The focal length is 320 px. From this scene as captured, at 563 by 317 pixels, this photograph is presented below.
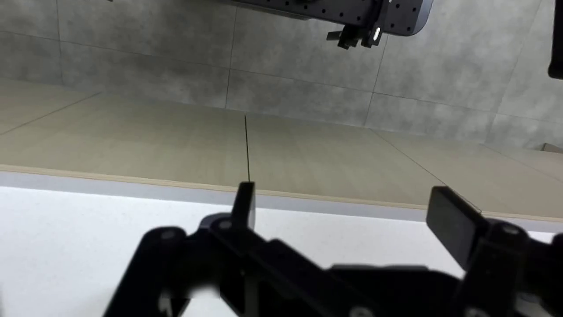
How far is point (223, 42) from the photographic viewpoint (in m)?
1.21

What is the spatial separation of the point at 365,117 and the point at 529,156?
0.64m

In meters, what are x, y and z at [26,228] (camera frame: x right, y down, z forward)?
(-0.370, 0.098, 0.465)

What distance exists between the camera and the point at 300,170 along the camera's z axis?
2.353ft

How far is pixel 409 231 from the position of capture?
1.916 feet

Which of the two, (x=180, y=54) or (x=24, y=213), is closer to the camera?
(x=24, y=213)

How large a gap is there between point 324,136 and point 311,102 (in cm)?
32.8

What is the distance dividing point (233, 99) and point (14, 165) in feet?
2.78

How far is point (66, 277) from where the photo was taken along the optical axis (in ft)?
1.65

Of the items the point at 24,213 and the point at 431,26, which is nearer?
the point at 24,213

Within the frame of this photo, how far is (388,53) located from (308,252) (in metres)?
1.01

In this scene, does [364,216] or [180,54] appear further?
[180,54]

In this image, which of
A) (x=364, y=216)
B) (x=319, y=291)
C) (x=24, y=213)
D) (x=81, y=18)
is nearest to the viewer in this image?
(x=319, y=291)

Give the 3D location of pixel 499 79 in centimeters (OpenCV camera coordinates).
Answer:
(91.5, -34.2, 136.8)

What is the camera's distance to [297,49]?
1244 millimetres

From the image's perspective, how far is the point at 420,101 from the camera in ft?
4.49

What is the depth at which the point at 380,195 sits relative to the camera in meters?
0.66

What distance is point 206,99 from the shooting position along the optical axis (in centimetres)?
128.3

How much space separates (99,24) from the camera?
3.756ft

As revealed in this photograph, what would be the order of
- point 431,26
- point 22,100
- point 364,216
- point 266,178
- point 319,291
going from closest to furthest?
point 319,291
point 364,216
point 266,178
point 22,100
point 431,26

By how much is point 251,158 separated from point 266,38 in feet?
2.17

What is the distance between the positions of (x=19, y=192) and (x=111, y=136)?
0.30 m

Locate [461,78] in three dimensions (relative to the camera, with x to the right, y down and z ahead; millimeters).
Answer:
(743, -341, 1349)
